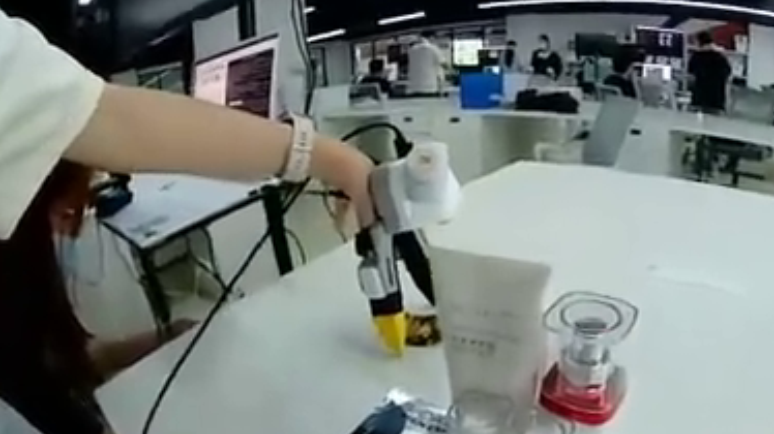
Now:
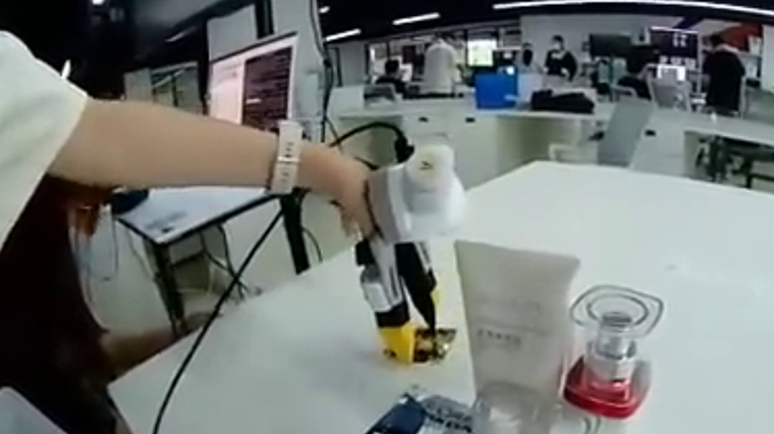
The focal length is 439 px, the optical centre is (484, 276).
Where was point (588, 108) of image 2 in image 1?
[573, 107]
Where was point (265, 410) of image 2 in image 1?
[252, 413]
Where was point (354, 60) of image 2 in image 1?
[340, 60]
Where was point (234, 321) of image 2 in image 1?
[218, 325]
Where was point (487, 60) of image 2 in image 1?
[472, 60]
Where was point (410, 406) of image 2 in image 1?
[391, 409]
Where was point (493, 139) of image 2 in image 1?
[478, 138]
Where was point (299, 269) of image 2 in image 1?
[282, 271]
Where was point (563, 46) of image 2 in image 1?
[549, 45]
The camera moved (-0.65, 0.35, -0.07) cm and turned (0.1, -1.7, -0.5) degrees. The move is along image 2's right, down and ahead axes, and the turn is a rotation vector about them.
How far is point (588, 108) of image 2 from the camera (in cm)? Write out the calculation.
Same point in image 1: (573, 107)
Lens distortion: too large to triangulate
Depth ≈ 243.8 cm
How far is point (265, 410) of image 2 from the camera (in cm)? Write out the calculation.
Same point in image 1: (252, 413)
Lens distortion: too large to triangulate
Depth ≈ 36.2 cm
